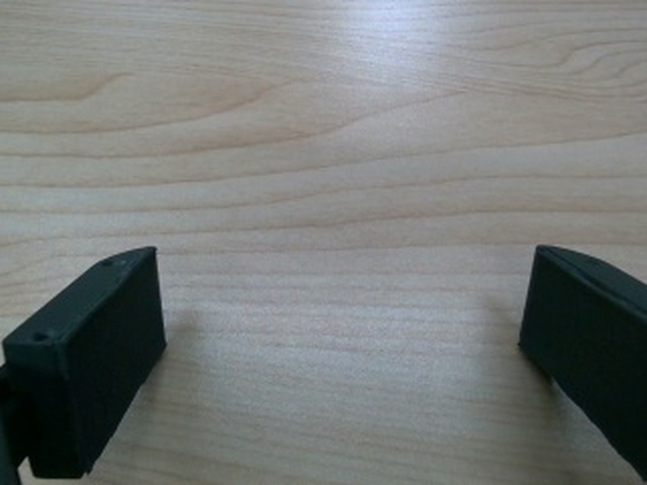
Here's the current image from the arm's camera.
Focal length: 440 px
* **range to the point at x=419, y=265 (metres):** 0.112
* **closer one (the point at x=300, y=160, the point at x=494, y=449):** point at x=494, y=449
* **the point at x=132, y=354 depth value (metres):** 0.075
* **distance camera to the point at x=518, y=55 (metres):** 0.150
